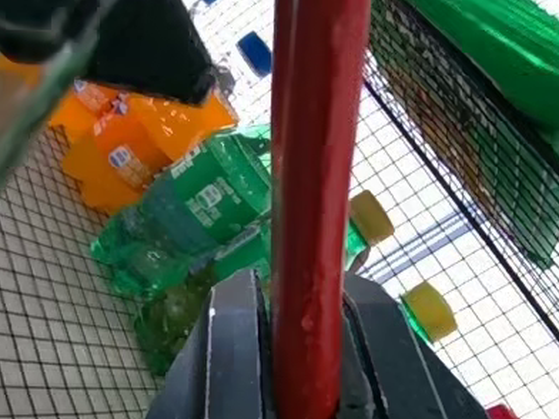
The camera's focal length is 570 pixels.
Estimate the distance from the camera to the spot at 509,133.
By my estimate, the spot at 509,133 is 0.177 m from the camera.
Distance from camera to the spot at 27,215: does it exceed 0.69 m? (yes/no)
no
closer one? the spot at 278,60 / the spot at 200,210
Comparing the spot at 278,60 with the spot at 200,210, the nearer to the camera is the spot at 278,60.
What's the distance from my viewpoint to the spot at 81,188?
The picture puts the spot at 81,188 at a depth of 0.395 m.
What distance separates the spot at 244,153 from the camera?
In camera coordinates, the spot at 244,153 has a depth of 0.345 m.
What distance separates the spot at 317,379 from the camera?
The spot at 317,379 has a depth from the camera of 0.062 m.
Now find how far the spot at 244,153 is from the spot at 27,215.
Measured in 3D, the distance from the spot at 27,215 to the spot at 244,153 is 0.135 m.
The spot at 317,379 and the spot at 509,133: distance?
The vector from the spot at 317,379 to the spot at 509,133 has a length of 0.138 m.
